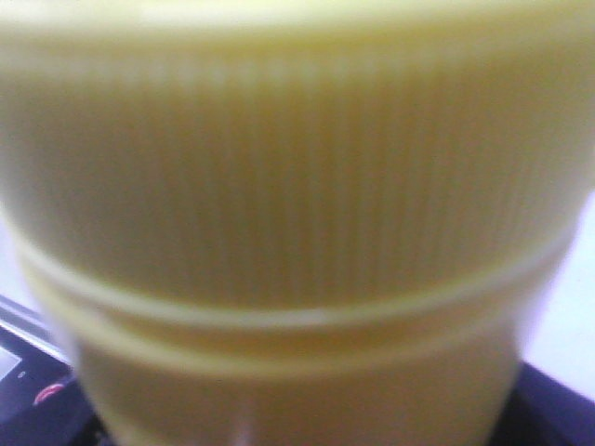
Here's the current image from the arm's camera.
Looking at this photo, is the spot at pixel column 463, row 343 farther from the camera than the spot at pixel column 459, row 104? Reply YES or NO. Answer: NO.
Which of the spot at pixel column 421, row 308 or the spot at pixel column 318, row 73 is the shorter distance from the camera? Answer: spot at pixel column 421, row 308
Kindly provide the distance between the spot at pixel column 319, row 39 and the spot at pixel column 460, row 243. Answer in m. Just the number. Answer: 0.084
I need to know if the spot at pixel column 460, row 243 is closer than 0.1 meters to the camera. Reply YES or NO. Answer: NO.
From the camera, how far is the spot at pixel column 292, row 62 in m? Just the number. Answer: 0.140
